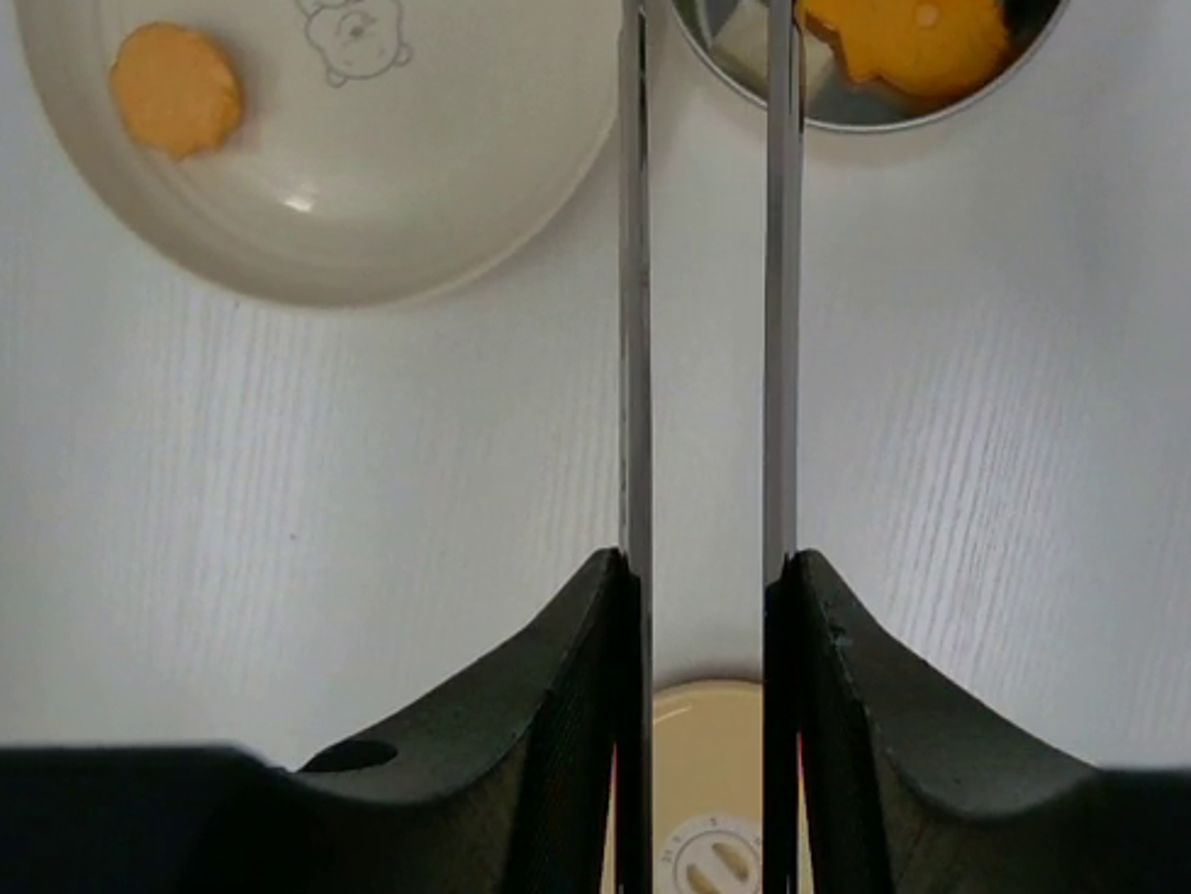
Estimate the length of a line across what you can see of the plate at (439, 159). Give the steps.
Real size ~ 18.4 cm
Edges: (30, 74), (614, 74)
Apparent size = 614 - 30 = 584 px
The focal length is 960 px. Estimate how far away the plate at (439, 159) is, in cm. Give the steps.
Depth = focal length * real size / apparent size = 960 * 18.4 / 584 = 30.2 cm
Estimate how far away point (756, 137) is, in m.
0.313
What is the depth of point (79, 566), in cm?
34.0
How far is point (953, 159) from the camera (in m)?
0.312
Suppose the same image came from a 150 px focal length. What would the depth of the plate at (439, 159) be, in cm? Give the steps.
Depth = focal length * real size / apparent size = 150 * 18.4 / 584 = 4.7 cm
